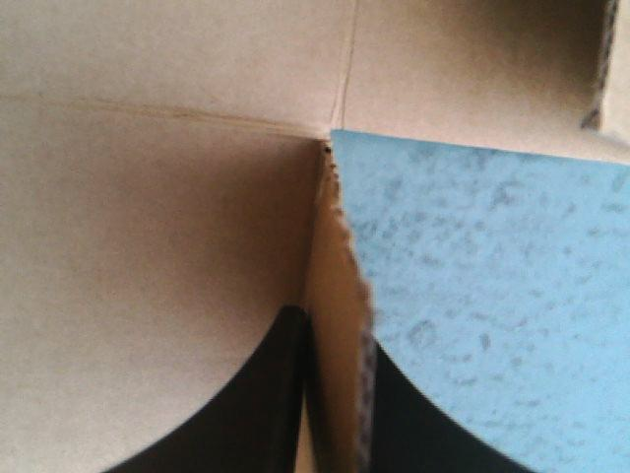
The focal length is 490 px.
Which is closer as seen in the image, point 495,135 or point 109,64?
point 109,64

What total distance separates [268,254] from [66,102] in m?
0.058

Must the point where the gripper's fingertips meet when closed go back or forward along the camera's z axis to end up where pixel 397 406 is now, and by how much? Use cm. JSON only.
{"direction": "back", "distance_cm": 4.5}

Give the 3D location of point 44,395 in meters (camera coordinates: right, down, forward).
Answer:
(-0.064, 0.043, 0.117)

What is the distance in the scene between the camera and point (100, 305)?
117 mm

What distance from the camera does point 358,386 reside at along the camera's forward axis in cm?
8.3

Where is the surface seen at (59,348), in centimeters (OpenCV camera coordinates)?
(-6.0, 3.2, 11.6)

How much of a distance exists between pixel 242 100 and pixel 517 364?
122 mm

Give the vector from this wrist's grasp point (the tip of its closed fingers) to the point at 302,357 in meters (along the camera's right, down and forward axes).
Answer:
(-0.004, -0.004, -0.026)

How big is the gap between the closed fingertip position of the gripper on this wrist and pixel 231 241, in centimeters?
3.4

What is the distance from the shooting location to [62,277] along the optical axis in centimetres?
11.3

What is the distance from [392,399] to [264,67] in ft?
0.262

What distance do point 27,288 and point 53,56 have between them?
0.170 ft

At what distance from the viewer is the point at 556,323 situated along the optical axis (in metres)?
0.162

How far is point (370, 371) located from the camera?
8.8 cm

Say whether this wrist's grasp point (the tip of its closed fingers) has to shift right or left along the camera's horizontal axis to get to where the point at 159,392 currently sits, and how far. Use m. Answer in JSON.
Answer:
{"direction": "left", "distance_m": 0.041}

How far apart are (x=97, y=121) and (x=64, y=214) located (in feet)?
0.073

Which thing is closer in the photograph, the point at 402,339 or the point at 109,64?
the point at 109,64

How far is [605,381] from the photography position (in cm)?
17.6

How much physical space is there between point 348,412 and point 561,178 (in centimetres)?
10.9

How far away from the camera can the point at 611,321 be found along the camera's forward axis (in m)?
0.169

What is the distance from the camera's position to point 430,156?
13.5 centimetres

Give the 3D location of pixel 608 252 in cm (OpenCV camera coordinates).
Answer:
(9.7, 1.3, 16.2)

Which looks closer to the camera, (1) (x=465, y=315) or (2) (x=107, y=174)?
(2) (x=107, y=174)

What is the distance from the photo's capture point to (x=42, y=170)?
108mm
